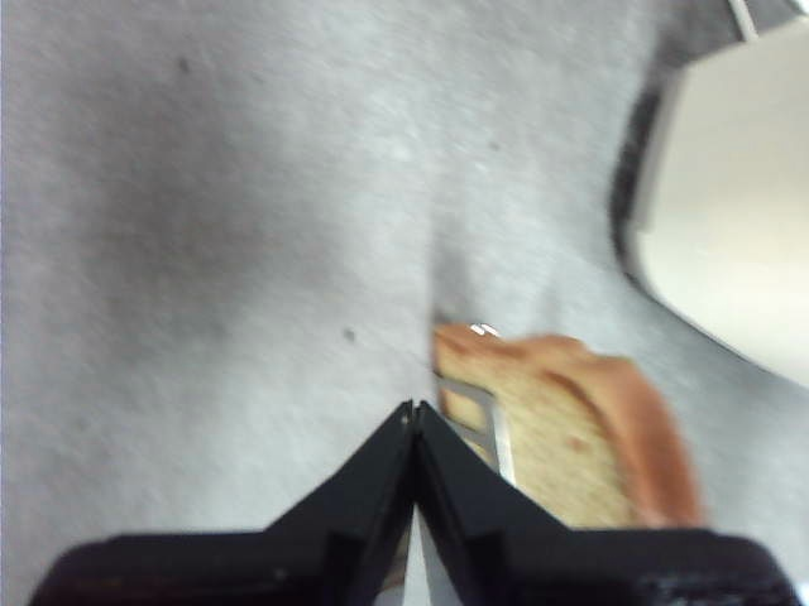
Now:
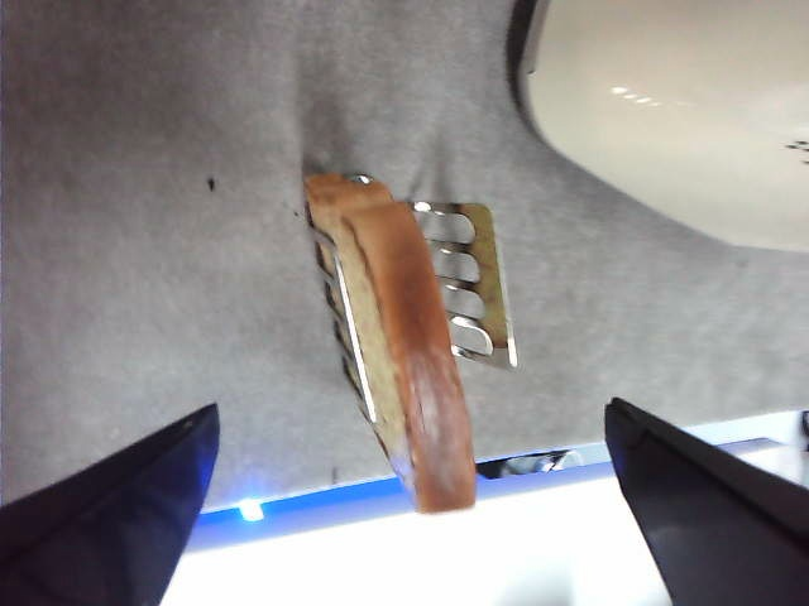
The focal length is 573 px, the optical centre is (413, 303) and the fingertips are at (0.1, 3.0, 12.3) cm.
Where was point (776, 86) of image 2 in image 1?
out of view
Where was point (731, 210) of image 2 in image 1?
out of view
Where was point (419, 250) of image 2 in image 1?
[661, 411]
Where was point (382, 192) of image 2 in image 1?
[576, 346]
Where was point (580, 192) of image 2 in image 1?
[677, 343]
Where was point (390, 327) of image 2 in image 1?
[647, 493]
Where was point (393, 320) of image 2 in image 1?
[652, 484]
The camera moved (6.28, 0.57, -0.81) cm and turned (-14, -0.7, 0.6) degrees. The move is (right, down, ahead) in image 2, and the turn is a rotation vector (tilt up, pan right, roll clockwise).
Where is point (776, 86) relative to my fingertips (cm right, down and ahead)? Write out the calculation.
Match in image 1: out of view, so can't triangulate
Estimated depth ≈ 19.4 cm
Right of the camera = (x - centre x) · depth / focal length = (776 - 413) · 19.4 / 573 = 12.3 cm
Down from the camera = (y - centre y) · depth / focal length = (86 - 303) · 19.4 / 573 = -7.3 cm
From the fingertips = (right, down, depth) - fingertips = (12.3, -7.3, 19.4) - (0.1, 3.0, 12.3) = (12.2, -10.3, 7.1) cm
Between the fingers? no
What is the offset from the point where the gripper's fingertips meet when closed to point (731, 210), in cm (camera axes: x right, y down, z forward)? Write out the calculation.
Match in image 1: out of view, so can't triangulate
Estimated depth ≈ 31.3 cm
Right of the camera ≈ 17.2 cm
Down from the camera ≈ -5.1 cm
From the fingertips = (right, down, depth) - fingertips = (17.2, -5.1, 31.3) - (0.1, 3.0, 12.3) = (17.1, -8.1, 19.0) cm
Between the fingers? no
